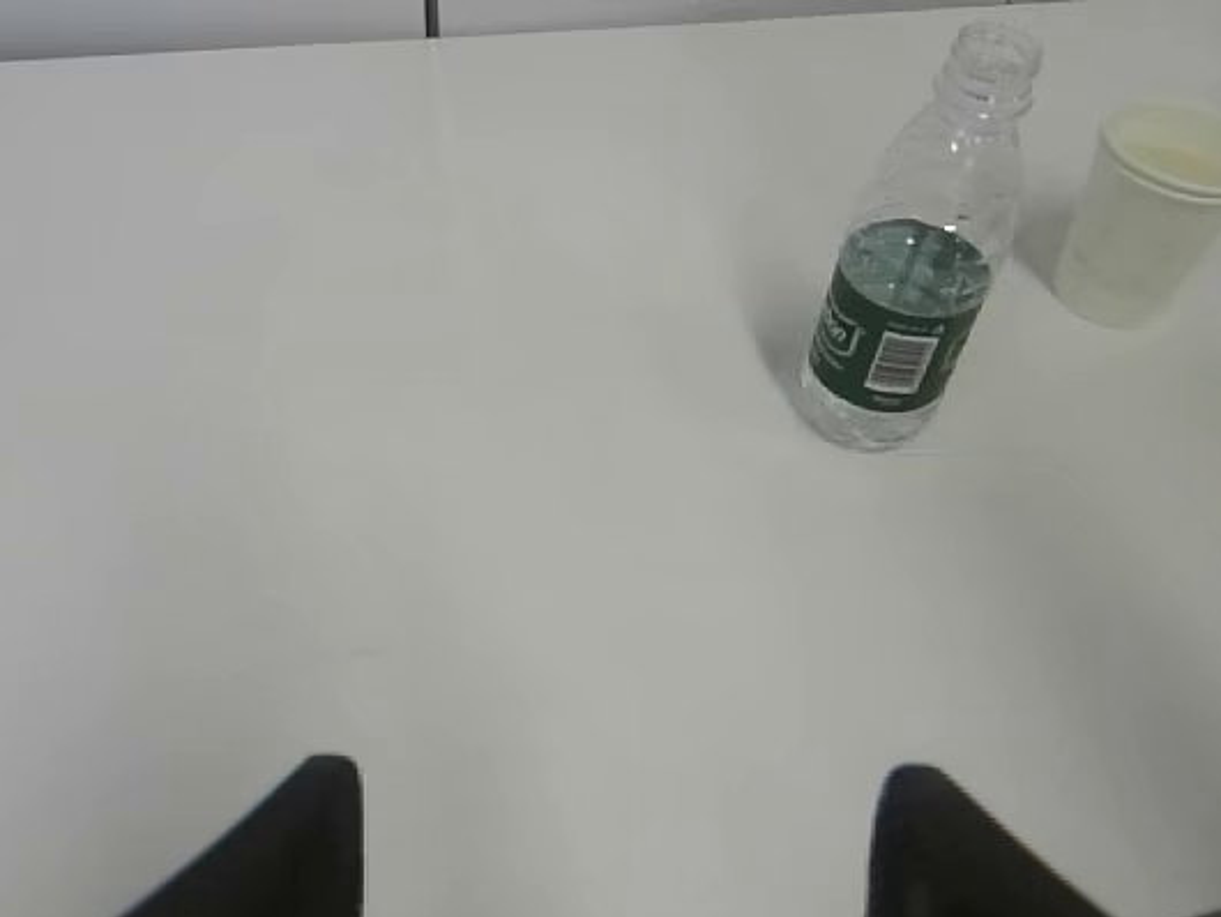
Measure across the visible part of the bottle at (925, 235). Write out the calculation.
Actual span: about 5.0 cm
Endpoints: (862, 206), (995, 268)
Span in the image = sqrt((995 - 862)^2 + (268 - 206)^2) = 147 px
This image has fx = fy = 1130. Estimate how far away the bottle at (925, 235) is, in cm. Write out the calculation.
Distance = focal length * actual span / span in the image = 1130 * 5.0 / 147 = 38.4 cm
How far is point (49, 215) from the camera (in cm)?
51.4
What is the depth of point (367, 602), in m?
0.400
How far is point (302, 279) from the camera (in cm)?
50.2
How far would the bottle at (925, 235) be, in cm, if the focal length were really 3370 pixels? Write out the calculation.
Distance = focal length * actual span / span in the image = 3370 * 5.0 / 147 = 114.6 cm
